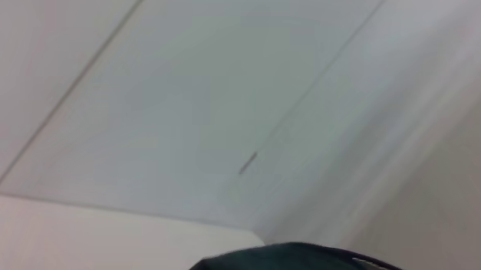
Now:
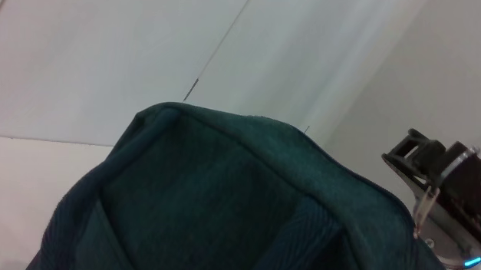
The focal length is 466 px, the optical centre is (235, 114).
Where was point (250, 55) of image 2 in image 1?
[311, 133]
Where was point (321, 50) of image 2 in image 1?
[382, 131]
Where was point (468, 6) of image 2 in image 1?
out of view
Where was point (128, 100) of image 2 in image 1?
[185, 171]
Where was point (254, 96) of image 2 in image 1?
[308, 172]
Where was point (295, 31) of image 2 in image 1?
[360, 111]
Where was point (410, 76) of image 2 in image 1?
[467, 163]
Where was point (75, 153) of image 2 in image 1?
[125, 222]
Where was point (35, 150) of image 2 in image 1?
[87, 219]
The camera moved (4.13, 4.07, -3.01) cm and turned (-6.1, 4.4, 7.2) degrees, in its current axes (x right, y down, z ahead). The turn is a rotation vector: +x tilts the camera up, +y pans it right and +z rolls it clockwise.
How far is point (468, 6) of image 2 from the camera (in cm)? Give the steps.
Same point in image 1: out of view, so can't triangulate
Depth by eye ≈ 168.1 cm
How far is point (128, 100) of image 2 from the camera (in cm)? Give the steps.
Same point in image 1: (185, 171)
Lens distortion: small
With the camera's turn undone = (185, 171) rotated by (6.1, -4.4, -7.2) degrees = (154, 130)
Disparity in y = 130 − 100 = 30 px
Pixels from centre = 130 − 114 = 16 px
Depth = (focal length × move down − pixels from centre × move ahead) ÷ disparity = (466 × 4.07 − 16 × (-3.01)) ÷ 30 = (1896.62 − (-48.16)) ÷ 30 = 1944.78 ÷ 30 = 64.8 cm
